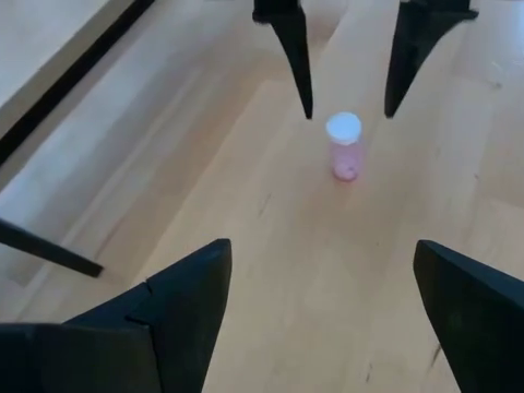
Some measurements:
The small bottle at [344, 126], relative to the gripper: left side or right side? right
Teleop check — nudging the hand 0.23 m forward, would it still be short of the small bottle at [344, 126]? no
